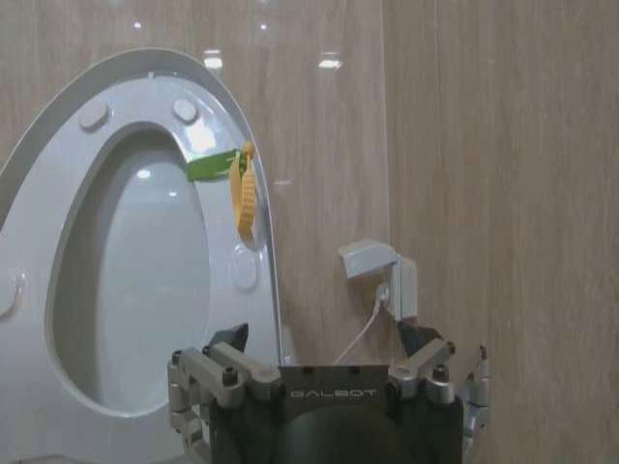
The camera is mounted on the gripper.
what depth is the raised lid near <145, 280> at
Report lengths in centimetres.
approximately 47.0 centimeters
For this image, is the spot at <352, 37> less than 46 centimeters away from the camera?
no
Who is nearer to the camera, the spot at <531, 22> or the spot at <397, 235>?
the spot at <531, 22>
For this image, is the camera closer to the spot at <451, 267> or not, when compared with the spot at <398, 35>?
yes
Along the viewing direction, how far away is the spot at <65, 53>? Report lengths in centimetres.
approximately 71.2 centimeters
Distance of the spot at <451, 267> relative to the raised lid near <145, 280>? Report lengths in centimetres.
approximately 49.7 centimeters
i need the depth for the spot at <589, 183>
Report lengths in centimetres.
approximately 30.0 centimeters
I'd like to know the distance between the spot at <531, 22> and the spot at <352, 37>. Report lengths in centimetres.
approximately 50.0 centimeters
